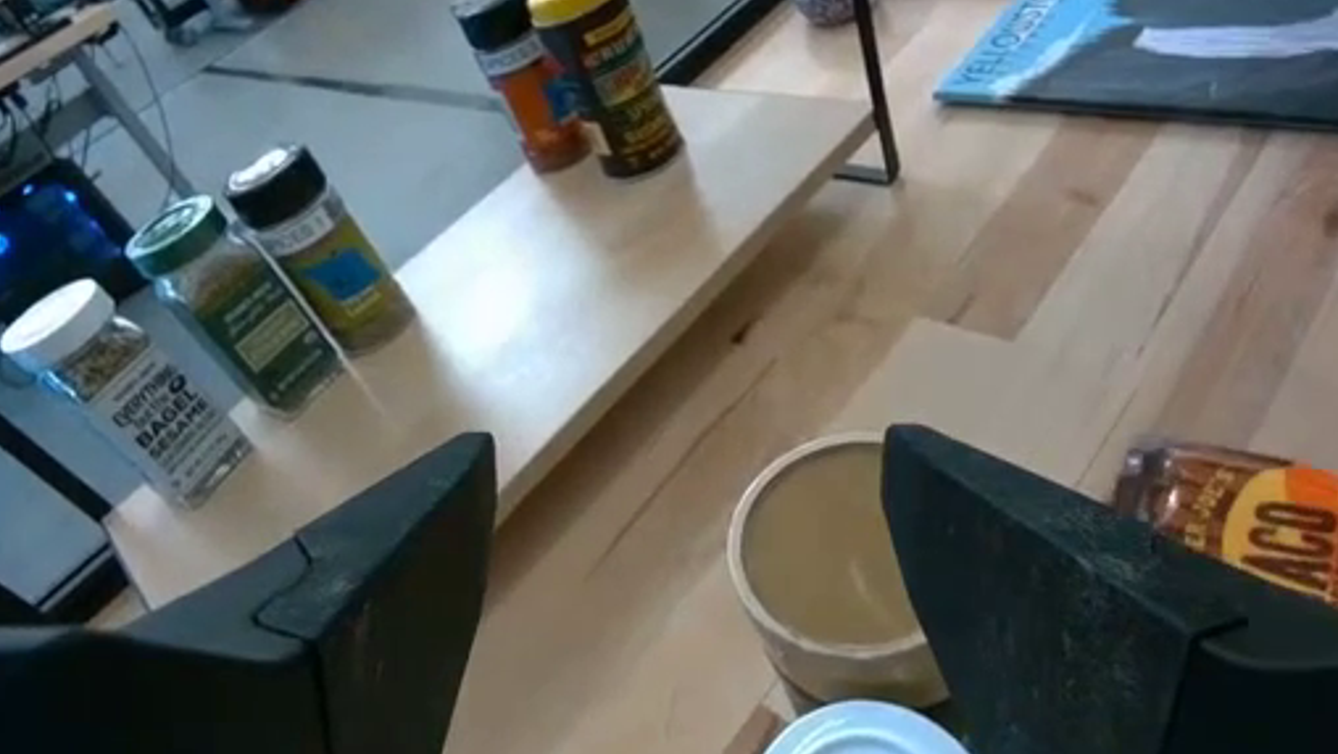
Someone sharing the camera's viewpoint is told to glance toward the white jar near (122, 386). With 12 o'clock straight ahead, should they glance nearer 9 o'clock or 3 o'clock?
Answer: 9 o'clock
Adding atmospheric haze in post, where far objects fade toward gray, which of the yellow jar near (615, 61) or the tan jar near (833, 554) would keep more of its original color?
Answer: the tan jar
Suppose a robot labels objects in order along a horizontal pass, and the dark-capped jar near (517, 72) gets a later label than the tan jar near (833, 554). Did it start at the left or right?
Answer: right
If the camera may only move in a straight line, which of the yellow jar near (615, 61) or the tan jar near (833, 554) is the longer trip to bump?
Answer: the yellow jar
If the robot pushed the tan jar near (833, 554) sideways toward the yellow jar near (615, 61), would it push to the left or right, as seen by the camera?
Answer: left
